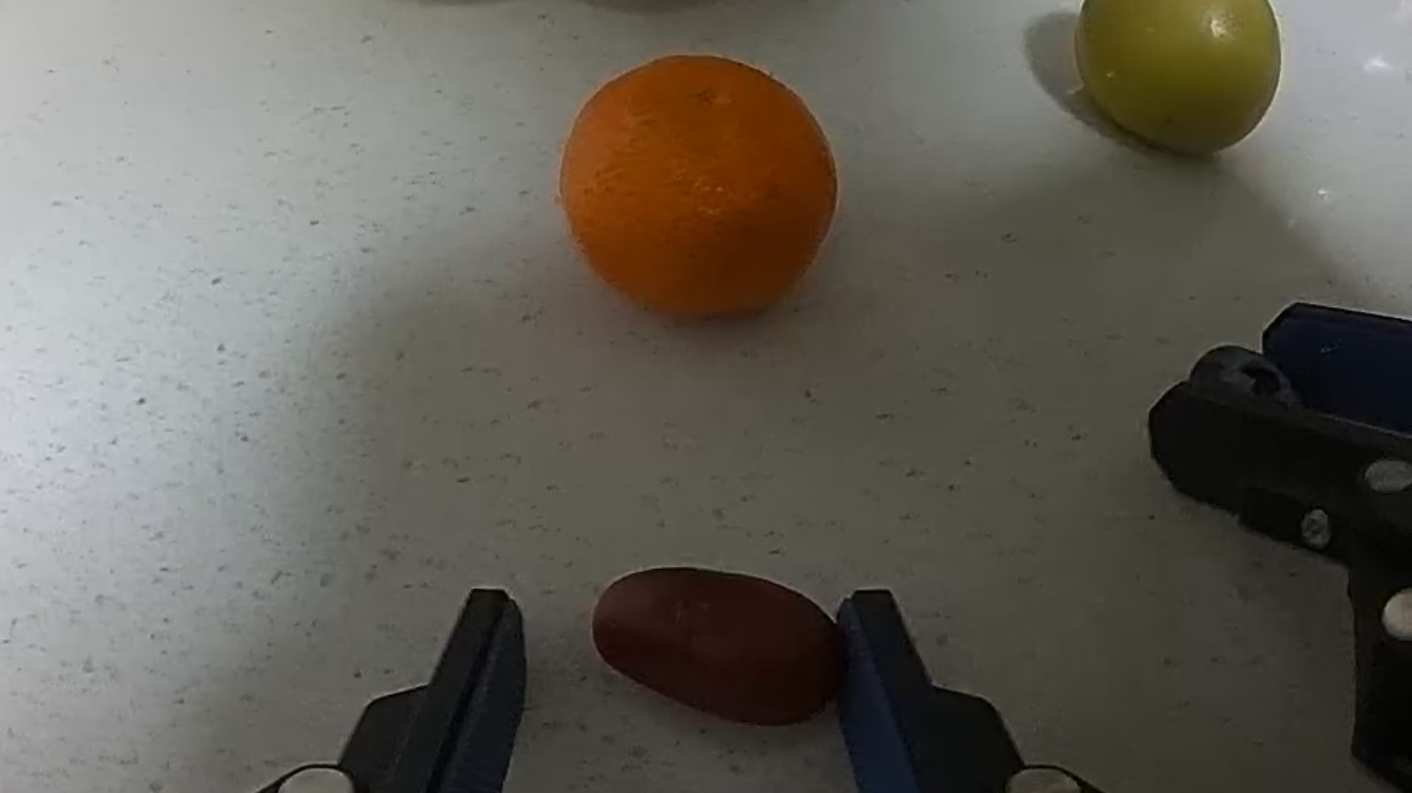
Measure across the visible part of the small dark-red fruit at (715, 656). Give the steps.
Physical size ≈ 1.9 cm
Opposite edges: (706, 716), (728, 572)
Size in the image = sqrt((728 - 706)^2 + (716 - 572)^2) = 146 px
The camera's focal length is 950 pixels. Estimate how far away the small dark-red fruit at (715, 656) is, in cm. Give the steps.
Depth = focal length * physical size / size in the image = 950 * 1.9 / 146 = 12.4 cm
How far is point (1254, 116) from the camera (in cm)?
17.6
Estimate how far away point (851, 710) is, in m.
0.110
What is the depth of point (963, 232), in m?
0.176
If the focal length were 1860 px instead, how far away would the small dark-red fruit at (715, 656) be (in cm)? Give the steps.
Depth = focal length * physical size / size in the image = 1860 * 1.9 / 146 = 24.2 cm
